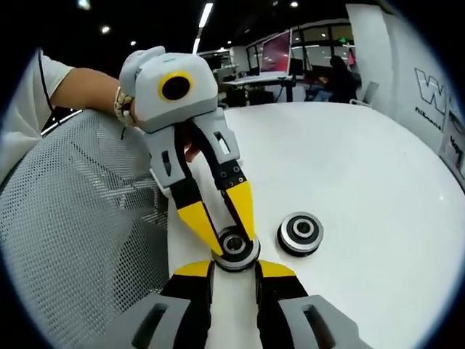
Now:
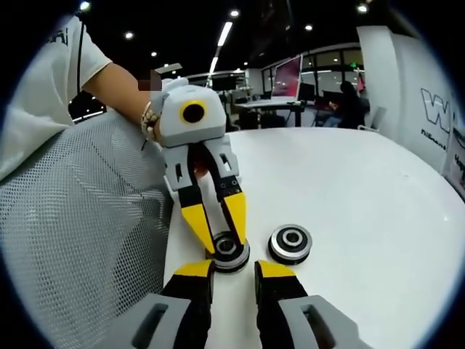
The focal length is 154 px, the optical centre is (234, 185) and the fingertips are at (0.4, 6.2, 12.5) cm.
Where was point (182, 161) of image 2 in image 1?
[168, 147]
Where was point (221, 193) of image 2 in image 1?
[222, 183]
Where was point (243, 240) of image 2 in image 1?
[251, 235]
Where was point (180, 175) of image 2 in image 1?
[169, 166]
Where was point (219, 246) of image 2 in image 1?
[227, 245]
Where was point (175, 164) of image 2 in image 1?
[161, 153]
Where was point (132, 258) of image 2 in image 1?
[133, 260]
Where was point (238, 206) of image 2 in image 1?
[243, 199]
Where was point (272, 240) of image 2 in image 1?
[281, 231]
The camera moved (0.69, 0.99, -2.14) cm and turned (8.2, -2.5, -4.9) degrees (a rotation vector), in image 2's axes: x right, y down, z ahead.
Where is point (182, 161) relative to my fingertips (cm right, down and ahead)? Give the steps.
Same point in image 1: (168, 147)
Lens distortion: small
Without the rotation = (168, 147) rotated by (-8.2, 2.5, 4.9) degrees = (180, 165)
Parallax in y = 165 - 161 = 4 px, too small to triangulate
Estimated depth ≈ 15.5 cm
Right of the camera ≈ -5.6 cm
Down from the camera ≈ -2.5 cm
From the fingertips = (right, down, depth) - fingertips = (-5.6, -2.5, 15.5) - (0.4, 6.2, 12.5) = (-6.0, -8.7, 3.0) cm
Between the fingers? no
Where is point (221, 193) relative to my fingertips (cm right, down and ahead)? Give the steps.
Same point in image 1: (222, 183)
Lens distortion: too large to triangulate
Estimated depth ≈ 15.0 cm
Right of the camera = (x - centre x) * depth / focal length = (221 - 234) * 15.0 / 154 = -1.3 cm
Down from the camera = (y - centre y) * depth / focal length = (193 - 185) * 15.0 / 154 = 0.8 cm
From the fingertips = (right, down, depth) - fingertips = (-1.3, 0.8, 15.0) - (0.4, 6.2, 12.5) = (-1.7, -5.4, 2.5) cm
Between the fingers? no
